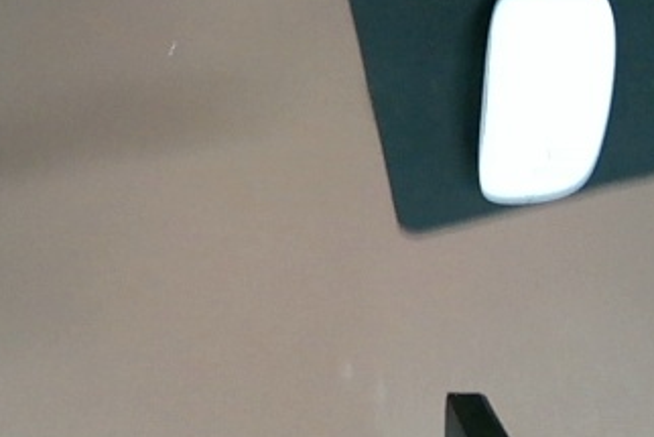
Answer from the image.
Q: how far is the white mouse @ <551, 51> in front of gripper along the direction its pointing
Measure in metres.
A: About 0.189 metres
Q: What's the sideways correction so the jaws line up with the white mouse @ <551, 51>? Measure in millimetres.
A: Right: 135 millimetres
